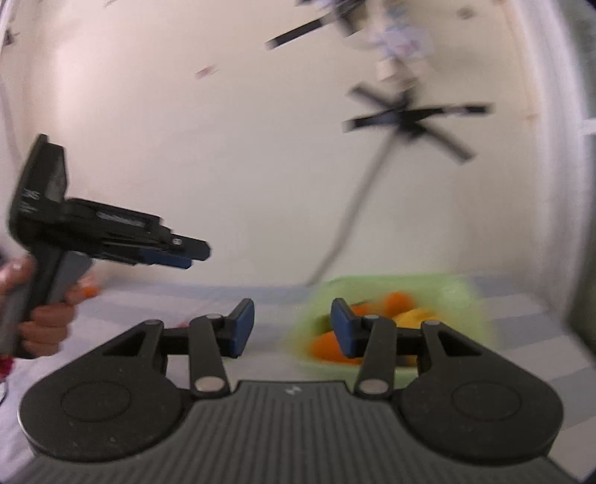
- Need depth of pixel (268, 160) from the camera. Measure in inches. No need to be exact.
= 16
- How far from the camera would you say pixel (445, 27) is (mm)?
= 284
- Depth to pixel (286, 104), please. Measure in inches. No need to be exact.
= 15
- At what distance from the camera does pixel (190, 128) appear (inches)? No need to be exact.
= 17
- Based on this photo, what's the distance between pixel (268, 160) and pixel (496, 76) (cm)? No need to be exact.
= 40
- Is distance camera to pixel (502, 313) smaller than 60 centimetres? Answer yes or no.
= Yes
